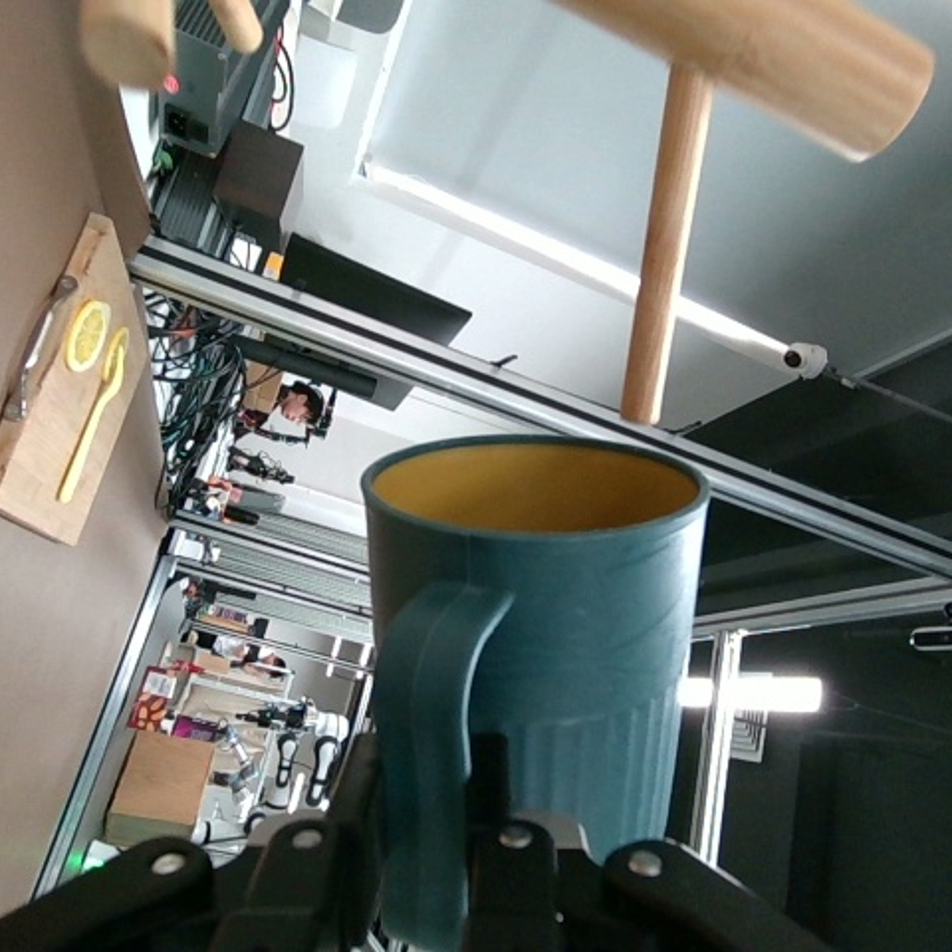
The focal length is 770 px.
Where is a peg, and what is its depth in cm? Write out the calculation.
Location: (663, 238)
Endpoints: (640, 423), (692, 74)
Size in the image = sqrt((692 - 640)^2 + (423 - 74)^2) = 353 px
True size ≈ 7.8 cm
Distance = focal length * true size / size in the image = 770 * 7.8 / 353 = 17.0 cm
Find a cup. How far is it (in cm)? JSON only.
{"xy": [572, 633], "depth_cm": 14.3}
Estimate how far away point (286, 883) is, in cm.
10.2
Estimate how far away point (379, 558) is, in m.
0.16
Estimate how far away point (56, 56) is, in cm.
44.7
